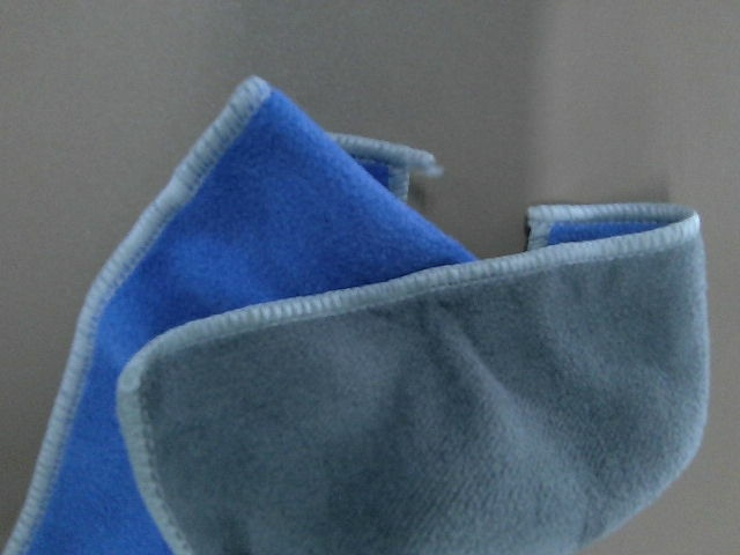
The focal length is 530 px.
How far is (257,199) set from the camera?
0.478 ft

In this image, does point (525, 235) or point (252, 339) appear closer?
point (252, 339)

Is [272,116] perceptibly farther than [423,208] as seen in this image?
No

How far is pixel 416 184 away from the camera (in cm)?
16.0

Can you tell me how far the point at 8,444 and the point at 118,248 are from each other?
0.066 meters

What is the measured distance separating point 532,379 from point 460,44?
9.9 centimetres

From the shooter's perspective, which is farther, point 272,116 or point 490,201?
point 490,201

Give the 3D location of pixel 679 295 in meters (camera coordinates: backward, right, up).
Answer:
(-0.155, 0.089, -0.006)

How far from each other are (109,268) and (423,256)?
8.7 cm

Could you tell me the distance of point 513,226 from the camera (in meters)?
0.166

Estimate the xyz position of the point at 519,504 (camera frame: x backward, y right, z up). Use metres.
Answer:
(-0.141, 0.039, -0.061)

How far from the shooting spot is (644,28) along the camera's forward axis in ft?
0.536

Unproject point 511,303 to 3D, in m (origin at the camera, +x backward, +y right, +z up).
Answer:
(-0.150, 0.039, -0.008)

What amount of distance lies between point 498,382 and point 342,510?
0.180 feet

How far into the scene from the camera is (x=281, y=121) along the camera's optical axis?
0.141 metres

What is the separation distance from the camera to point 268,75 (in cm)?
15.0

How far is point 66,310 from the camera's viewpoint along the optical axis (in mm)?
151

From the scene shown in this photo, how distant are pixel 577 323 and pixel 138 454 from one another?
127mm

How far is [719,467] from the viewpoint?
187 mm

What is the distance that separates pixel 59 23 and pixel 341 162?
8.3 cm

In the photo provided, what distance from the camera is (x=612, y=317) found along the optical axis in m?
0.154
